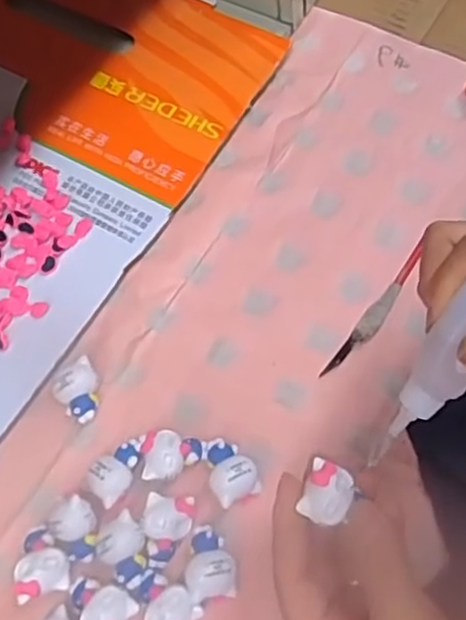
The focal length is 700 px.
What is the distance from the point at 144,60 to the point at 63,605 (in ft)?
1.156

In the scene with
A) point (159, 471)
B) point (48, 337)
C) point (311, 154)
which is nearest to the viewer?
point (159, 471)

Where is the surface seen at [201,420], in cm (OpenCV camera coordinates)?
(-1.7, 6.1, 39.5)

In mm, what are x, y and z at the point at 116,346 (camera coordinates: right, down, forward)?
(-68, 21, 421)

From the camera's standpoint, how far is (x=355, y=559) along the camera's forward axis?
0.293 metres

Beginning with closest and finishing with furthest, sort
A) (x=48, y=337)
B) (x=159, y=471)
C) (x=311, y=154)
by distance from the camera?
(x=159, y=471), (x=48, y=337), (x=311, y=154)

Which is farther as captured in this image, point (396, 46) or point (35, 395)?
point (396, 46)

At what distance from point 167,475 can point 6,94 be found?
299 mm

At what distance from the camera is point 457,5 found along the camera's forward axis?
0.511 metres

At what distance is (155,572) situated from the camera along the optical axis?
358 millimetres

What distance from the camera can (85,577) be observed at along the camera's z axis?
36.5 cm

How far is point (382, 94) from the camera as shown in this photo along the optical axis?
0.480 m

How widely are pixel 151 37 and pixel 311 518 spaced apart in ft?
1.198

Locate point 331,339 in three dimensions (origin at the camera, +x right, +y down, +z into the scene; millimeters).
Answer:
(58, 17, 411)

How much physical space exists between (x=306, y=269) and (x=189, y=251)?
0.076 m

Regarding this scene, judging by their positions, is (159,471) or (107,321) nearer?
(159,471)

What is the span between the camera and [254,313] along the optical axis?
423 mm

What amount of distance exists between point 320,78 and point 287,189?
0.098m

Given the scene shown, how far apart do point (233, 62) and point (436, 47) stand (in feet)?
0.498

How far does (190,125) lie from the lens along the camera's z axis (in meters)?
0.471

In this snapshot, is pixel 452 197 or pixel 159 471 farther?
pixel 452 197

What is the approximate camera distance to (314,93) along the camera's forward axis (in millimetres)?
488

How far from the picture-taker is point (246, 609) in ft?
1.169
